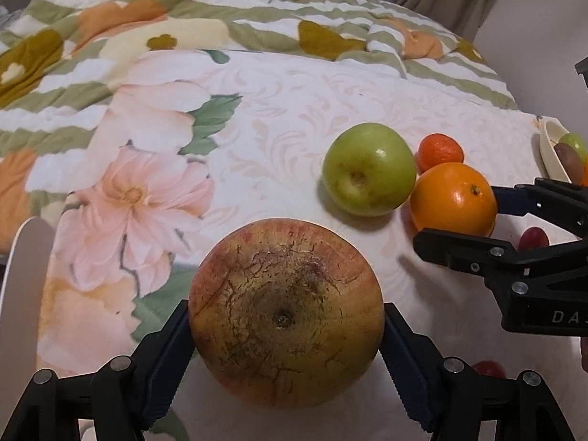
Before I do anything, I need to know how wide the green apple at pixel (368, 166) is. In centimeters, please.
I'd put it at 5.0 centimeters.
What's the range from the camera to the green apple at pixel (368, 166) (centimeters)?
About 14.2 centimeters.
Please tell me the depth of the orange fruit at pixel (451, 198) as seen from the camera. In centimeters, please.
The orange fruit at pixel (451, 198) sits about 14.3 centimeters away.
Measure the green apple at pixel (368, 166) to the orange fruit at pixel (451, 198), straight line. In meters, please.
Straight line: 0.051 meters.
